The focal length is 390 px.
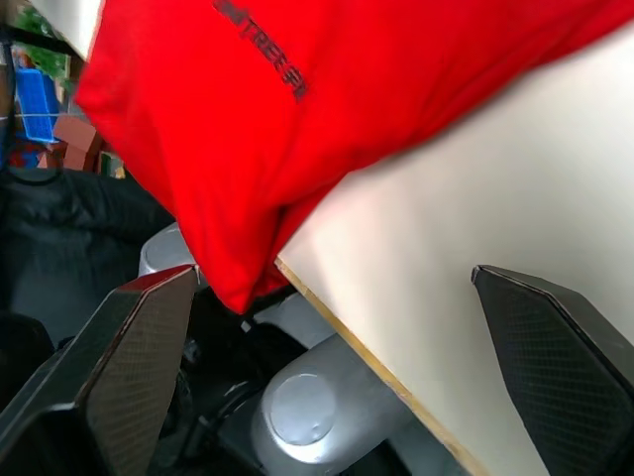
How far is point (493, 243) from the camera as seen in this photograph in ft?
0.343

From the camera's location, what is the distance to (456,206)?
0.111 metres

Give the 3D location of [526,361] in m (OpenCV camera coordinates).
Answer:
(0.043, 0.026, 0.079)

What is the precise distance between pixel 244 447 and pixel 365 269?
0.685ft

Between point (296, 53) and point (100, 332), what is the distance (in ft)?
0.324

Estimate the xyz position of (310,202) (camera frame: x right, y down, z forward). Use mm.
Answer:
(-3, -11, 141)

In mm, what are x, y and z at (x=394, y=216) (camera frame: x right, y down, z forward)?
(25, -6, 127)

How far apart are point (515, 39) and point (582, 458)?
0.091 m

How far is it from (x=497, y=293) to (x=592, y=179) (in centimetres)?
3.4

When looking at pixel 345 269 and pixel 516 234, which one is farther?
pixel 345 269

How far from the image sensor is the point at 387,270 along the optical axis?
131mm

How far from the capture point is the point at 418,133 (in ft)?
0.368

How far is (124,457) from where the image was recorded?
0.205 feet

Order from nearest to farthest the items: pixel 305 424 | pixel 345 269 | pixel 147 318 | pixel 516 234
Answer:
pixel 147 318
pixel 516 234
pixel 345 269
pixel 305 424

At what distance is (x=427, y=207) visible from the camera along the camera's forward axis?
0.384 ft

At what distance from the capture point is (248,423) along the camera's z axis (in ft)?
0.931

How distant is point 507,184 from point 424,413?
0.217 feet

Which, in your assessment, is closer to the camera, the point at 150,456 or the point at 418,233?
the point at 150,456

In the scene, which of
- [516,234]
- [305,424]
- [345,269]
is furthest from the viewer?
[305,424]

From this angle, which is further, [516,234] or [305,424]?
[305,424]

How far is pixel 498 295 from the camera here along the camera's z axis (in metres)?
0.092

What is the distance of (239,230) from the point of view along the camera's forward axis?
0.480 feet

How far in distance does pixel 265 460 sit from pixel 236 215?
0.688 feet
